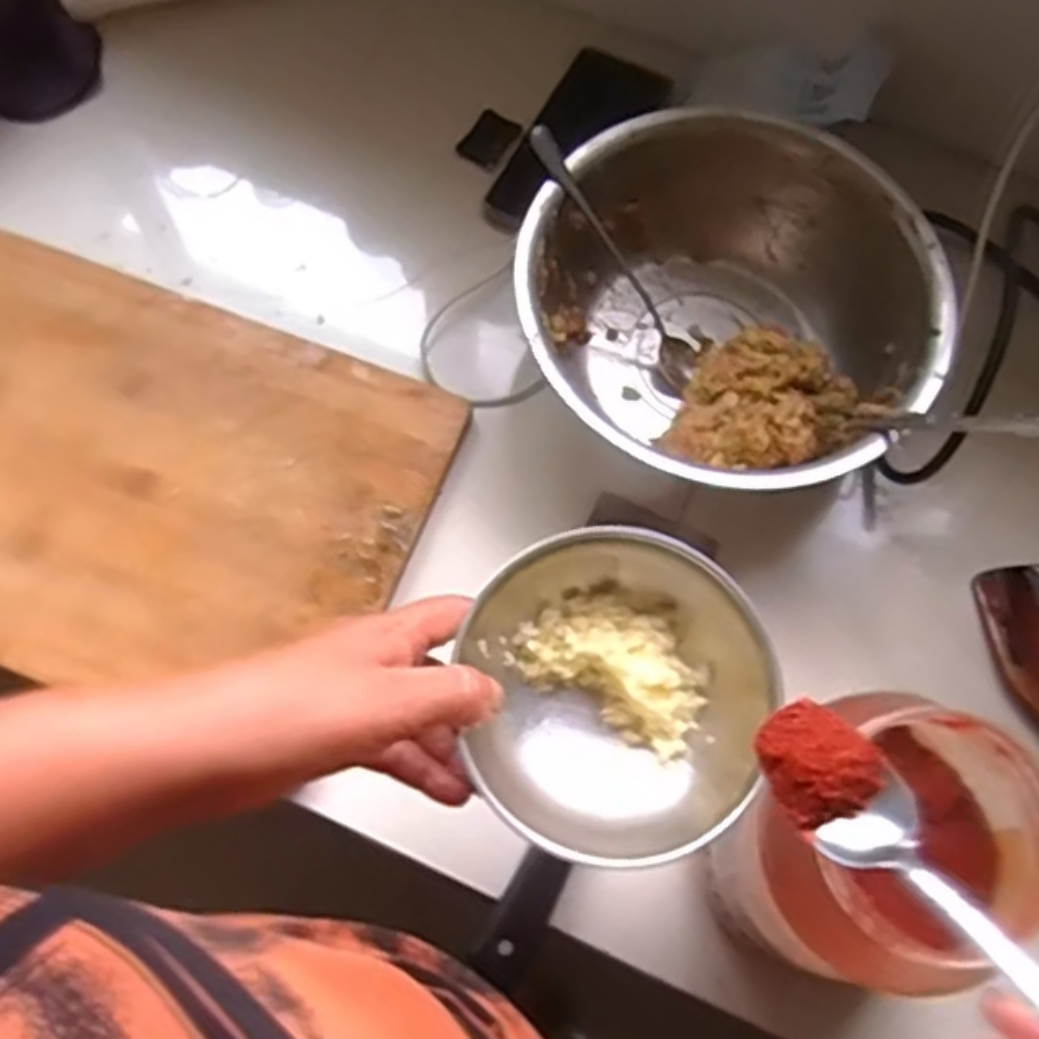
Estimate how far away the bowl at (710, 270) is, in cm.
61.0
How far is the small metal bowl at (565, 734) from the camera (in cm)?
42.2
